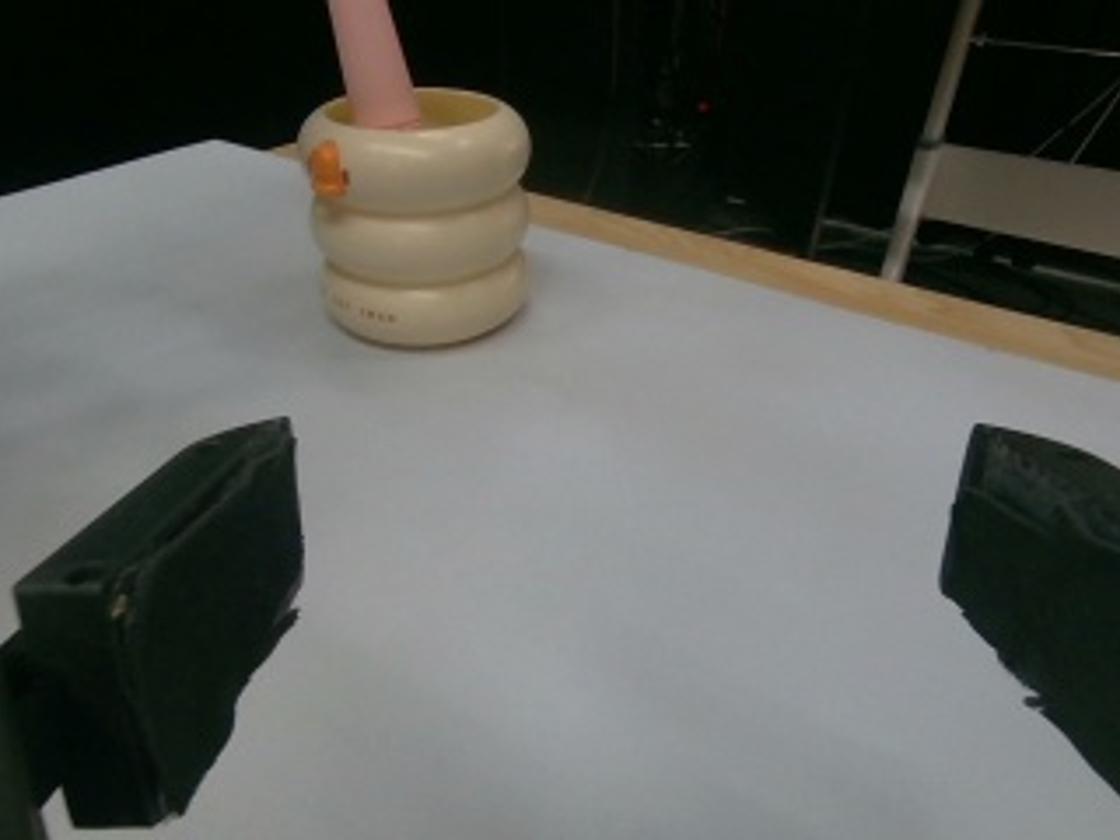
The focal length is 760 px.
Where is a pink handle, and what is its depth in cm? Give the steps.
Location: (372, 61)
Endpoints: (341, 71), (402, 56)
Apparent size = √((402 − 341)² + (71 − 56)²) = 63 px
Physical size ≈ 2.7 cm
Distance = focal length × physical size / apparent size = 760 × 2.7 / 63 = 32.6 cm
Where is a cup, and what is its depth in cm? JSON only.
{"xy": [418, 218], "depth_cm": 32.1}
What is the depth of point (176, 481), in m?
0.076
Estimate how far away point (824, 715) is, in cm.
20.4
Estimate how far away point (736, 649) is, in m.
0.221
